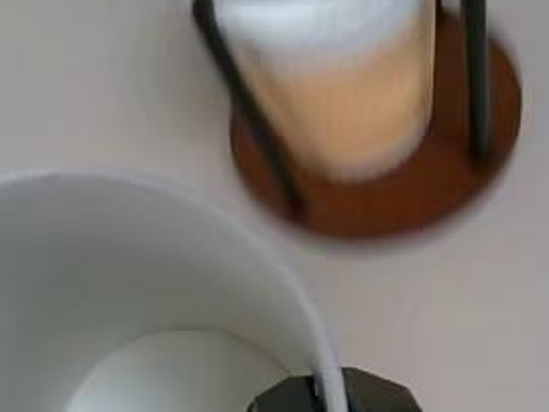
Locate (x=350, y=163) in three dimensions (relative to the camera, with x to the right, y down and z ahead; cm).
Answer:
(2.4, -1.3, 26.4)

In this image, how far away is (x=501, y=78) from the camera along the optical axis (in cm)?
27.3

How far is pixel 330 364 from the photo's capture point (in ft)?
0.26

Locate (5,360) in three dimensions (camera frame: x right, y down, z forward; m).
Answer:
(-0.043, 0.024, 0.122)

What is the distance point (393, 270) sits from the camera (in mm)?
259

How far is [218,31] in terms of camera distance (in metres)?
0.22

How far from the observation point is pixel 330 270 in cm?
26.3

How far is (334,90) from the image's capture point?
22.8 centimetres

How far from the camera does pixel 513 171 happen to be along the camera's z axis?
0.26 metres

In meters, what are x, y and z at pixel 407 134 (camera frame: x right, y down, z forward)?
(0.042, -0.022, 0.260)

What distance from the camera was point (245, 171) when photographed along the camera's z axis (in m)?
0.28

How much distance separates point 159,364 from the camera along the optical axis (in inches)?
5.49
